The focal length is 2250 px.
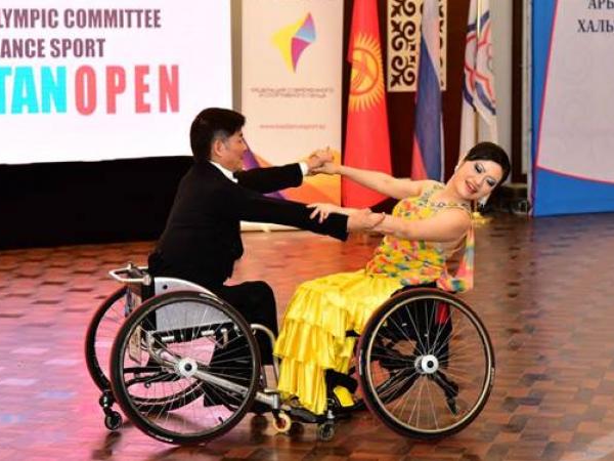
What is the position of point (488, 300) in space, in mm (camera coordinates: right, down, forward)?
(901, 348, 11143)

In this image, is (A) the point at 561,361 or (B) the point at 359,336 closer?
(B) the point at 359,336

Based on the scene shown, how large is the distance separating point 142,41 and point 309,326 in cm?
716

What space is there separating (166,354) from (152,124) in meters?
7.29

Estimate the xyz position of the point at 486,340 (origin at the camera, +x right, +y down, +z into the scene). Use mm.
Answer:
(582, 357, 7287)

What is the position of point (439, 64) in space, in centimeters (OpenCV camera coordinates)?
(91, -114, 1540)

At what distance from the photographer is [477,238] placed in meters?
14.6

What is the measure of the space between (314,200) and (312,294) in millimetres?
7857

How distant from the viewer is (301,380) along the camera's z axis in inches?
290

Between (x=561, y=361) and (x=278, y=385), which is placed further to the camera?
(x=561, y=361)

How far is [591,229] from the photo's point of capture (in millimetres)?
15030

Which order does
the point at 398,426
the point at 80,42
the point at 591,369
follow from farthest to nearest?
the point at 80,42 → the point at 591,369 → the point at 398,426

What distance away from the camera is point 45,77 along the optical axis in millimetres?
13919

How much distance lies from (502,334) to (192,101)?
16.4 ft

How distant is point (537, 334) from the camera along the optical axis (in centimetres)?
991

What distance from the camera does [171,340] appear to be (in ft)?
23.4

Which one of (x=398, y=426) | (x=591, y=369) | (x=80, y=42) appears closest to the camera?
(x=398, y=426)

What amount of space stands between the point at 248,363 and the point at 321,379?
0.27 meters

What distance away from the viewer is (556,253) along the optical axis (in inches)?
531

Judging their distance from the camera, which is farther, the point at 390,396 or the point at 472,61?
the point at 472,61

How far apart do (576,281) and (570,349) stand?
103 inches

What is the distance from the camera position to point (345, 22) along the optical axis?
15958 millimetres

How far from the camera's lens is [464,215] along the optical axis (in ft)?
24.7
